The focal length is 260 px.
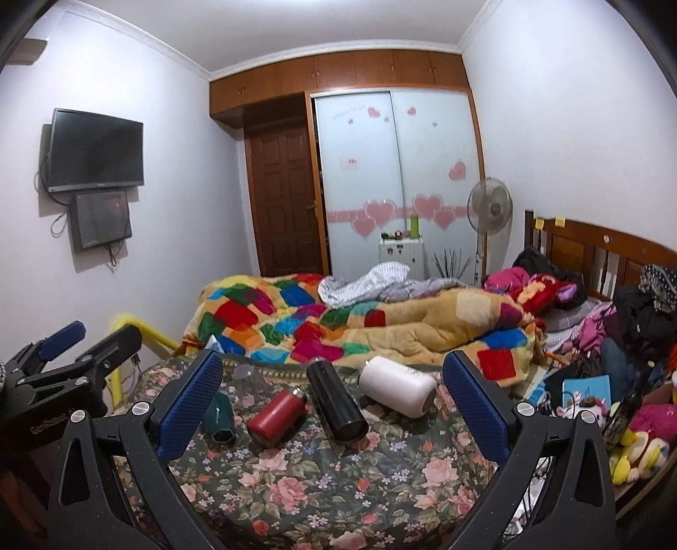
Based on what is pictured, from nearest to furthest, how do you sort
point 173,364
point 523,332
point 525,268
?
point 523,332, point 173,364, point 525,268

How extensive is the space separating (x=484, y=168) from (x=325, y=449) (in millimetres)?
2489

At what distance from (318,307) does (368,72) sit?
2.157 m

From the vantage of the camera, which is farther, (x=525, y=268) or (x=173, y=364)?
(x=525, y=268)

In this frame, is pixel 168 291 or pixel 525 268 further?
pixel 168 291

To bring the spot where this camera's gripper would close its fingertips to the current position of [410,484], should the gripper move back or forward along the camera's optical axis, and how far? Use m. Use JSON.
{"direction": "forward", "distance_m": 0.156}

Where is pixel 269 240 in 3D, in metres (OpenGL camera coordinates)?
(-0.721, 0.467, -3.045)

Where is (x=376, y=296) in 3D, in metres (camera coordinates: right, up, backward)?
(0.184, -0.068, -1.030)

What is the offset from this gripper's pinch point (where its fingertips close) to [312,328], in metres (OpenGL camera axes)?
(-0.063, -0.133, -0.772)

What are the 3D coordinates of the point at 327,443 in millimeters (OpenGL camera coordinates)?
(-5, -282, -388)

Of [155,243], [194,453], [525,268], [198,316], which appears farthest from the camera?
[155,243]

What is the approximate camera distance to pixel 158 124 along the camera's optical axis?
4.488ft

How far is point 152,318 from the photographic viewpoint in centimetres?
141.9

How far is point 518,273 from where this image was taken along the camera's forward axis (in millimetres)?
1192

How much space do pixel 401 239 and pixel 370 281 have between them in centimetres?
94.7

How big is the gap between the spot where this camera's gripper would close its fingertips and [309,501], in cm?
32.4

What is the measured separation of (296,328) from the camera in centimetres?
97.7

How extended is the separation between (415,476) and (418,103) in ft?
8.331

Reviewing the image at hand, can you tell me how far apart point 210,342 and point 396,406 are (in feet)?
2.294

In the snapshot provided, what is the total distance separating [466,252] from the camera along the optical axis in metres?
2.181

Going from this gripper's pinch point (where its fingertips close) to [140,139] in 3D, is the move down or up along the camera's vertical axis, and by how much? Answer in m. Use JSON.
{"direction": "up", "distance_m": 0.926}

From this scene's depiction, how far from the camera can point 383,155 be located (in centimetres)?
207.6

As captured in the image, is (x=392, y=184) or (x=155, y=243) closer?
(x=155, y=243)

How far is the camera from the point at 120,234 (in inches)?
42.94

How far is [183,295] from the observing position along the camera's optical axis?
5.885ft

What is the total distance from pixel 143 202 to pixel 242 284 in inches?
39.52

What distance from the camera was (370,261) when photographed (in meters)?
2.356
